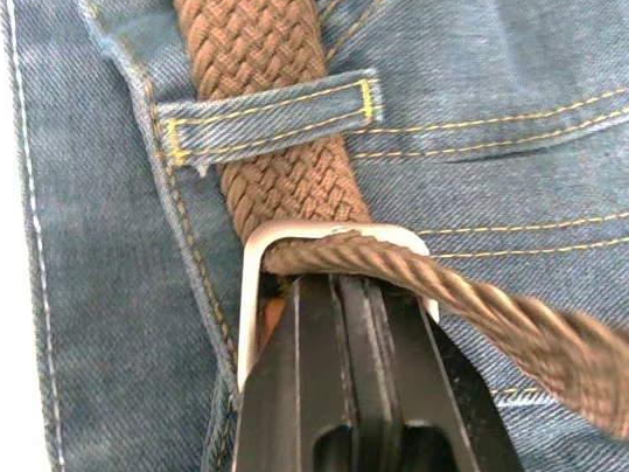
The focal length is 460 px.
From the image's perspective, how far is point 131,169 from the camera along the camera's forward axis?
107mm

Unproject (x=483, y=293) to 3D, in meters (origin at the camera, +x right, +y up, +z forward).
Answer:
(0.025, -0.009, 0.068)

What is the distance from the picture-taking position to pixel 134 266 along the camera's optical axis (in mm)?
101

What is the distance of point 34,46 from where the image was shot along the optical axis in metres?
0.111

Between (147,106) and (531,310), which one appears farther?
(147,106)

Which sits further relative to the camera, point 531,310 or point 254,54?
point 254,54

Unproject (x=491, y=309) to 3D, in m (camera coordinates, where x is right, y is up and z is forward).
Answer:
(0.026, -0.011, 0.067)

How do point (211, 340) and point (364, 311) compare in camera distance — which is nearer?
point (364, 311)

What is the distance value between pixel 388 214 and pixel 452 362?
52 mm

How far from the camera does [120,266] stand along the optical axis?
100 mm

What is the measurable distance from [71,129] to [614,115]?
13.8cm

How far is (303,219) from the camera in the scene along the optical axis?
9.0 cm

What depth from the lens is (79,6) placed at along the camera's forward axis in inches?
4.34

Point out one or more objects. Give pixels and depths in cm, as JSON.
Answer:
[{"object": "silver buckle", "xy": [250, 303], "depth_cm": 8.4}, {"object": "braided belt", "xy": [245, 40], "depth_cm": 10.1}]

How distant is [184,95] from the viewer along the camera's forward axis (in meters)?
0.102

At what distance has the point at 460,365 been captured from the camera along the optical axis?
63mm

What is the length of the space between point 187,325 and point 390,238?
47mm

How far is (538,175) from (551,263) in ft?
0.074
